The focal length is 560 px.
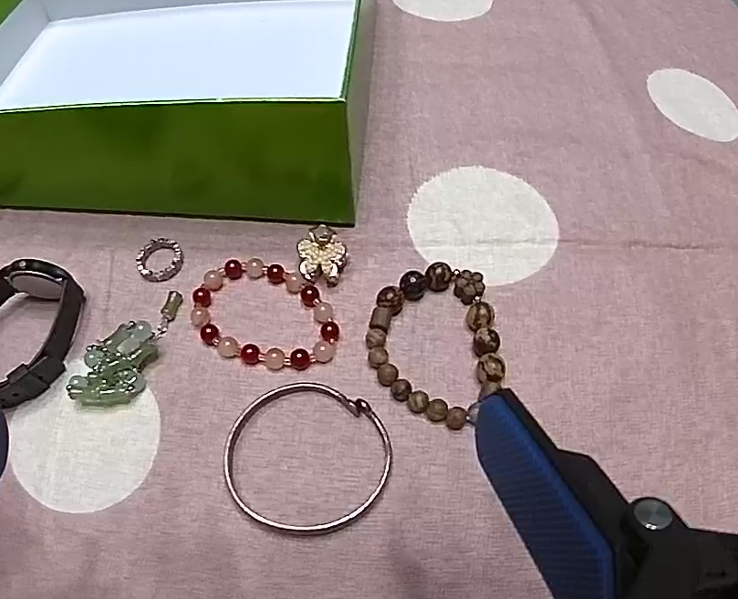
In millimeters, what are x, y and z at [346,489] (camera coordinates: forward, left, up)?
(197, 6, -69)

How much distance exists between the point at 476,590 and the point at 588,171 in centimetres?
20.3

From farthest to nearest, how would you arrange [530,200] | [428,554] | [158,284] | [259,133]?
[530,200] → [158,284] → [259,133] → [428,554]

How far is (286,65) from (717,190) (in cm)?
26.4

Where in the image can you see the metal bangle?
[308,458]

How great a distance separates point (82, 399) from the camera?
8.29 inches

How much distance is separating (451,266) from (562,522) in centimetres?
16.8

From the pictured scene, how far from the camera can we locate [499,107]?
29.6 centimetres

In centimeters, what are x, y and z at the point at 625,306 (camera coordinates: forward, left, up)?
(23.2, -11.5, -0.6)

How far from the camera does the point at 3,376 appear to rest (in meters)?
0.21

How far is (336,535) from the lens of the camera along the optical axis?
188mm

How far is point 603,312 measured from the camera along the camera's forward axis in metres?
0.23

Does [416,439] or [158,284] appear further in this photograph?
[158,284]

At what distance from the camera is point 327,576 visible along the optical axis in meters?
0.18

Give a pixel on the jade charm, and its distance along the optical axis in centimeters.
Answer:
(117, 366), 21.0 centimeters

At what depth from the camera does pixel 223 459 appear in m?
0.20

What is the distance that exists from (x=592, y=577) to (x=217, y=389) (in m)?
0.17

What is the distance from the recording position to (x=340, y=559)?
0.603ft

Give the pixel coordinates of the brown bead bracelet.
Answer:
(441, 344)

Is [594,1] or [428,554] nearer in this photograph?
[428,554]
